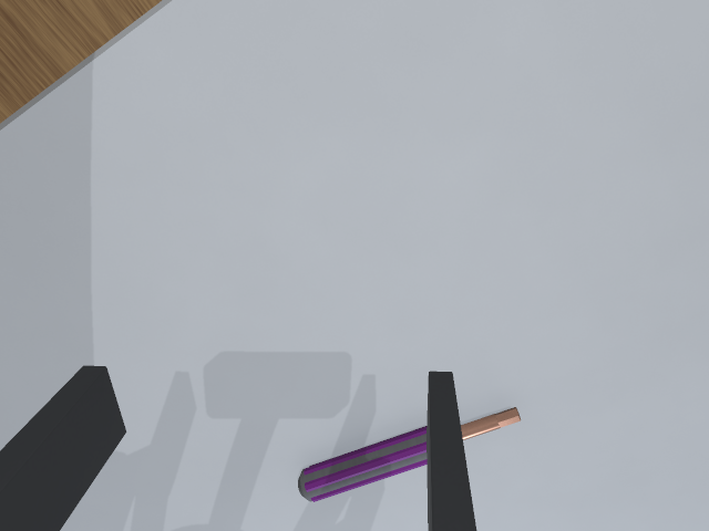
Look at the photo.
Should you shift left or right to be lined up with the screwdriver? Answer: Right.
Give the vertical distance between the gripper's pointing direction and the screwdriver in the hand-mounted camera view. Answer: Down 103 mm.
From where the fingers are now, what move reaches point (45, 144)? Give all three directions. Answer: Left 96 mm, up 39 mm and forward 88 mm.
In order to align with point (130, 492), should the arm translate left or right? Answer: Left.
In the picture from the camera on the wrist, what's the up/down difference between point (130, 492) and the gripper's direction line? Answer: Down 133 mm.
